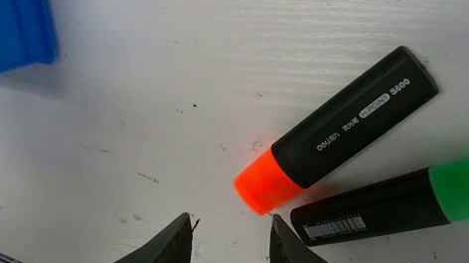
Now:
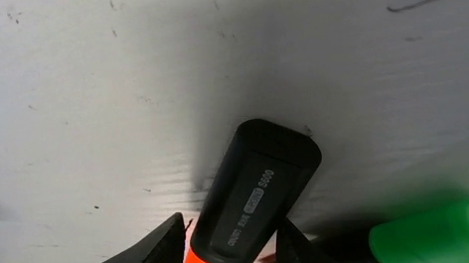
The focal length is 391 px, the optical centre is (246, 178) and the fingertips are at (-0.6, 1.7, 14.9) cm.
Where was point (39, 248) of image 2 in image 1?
[96, 149]
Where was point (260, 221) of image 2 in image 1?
[360, 130]
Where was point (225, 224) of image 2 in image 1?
[327, 127]
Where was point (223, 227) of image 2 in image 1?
[323, 129]
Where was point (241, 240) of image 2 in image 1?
[330, 148]
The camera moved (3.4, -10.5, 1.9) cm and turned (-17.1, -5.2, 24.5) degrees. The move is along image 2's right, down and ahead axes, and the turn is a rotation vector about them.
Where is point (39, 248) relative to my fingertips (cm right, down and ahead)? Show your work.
Same point in image 1: (96, 149)
Lens distortion: small
With the camera's turn undone = (96, 149) rotated by (17.1, 5.2, -24.5) degrees = (106, 92)
Shift in y = 92 - 248 = -156 px
Pixels from centre = 92 - 178 = -86 px
Depth = (focal length * move down - pixels from centre * move ahead) / shift = (391 * (-10.5) - (-86) * 1.9) / (-156) = (-4105.5 - (-163.4)) / (-156) = -3942.1 / (-156) = 25.3 cm
Right of the camera ≈ -13.6 cm
Down from the camera ≈ 4.6 cm
From the fingertips = (right, down, depth) - fingertips = (-13.6, 4.6, 25.3) - (-0.6, 1.7, 14.9) = (-13.0, 2.9, 10.4) cm
Would closing now pinch that exact spot? no
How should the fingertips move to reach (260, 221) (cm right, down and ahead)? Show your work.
Same point in image 1: (360, 130)
Lens distortion: small
With the camera's turn undone = (360, 130) rotated by (17.1, 5.2, -24.5) degrees = (352, -56)
Shift in y = -56 - 221 = -277 px
Pixels from centre = -56 - 178 = -234 px
Depth = (focal length * move down - pixels from centre * move ahead) / shift = (391 * (-10.5) - (-234) * 1.9) / (-277) = (-4105.5 - (-444.6)) / (-277) = -3660.9 / (-277) = 13.2 cm
Right of the camera = (x - centre x) * depth / focal length = (260 - 246) * 13.2 / 391 = 0.5 cm
Down from the camera = (y - centre y) * depth / focal length = (221 - 178) * 13.2 / 391 = 1.5 cm
From the fingertips = (right, down, depth) - fingertips = (0.5, 1.5, 13.2) - (-0.6, 1.7, 14.9) = (1.1, -0.2, -1.7) cm
Would closing now pinch that exact spot? maybe
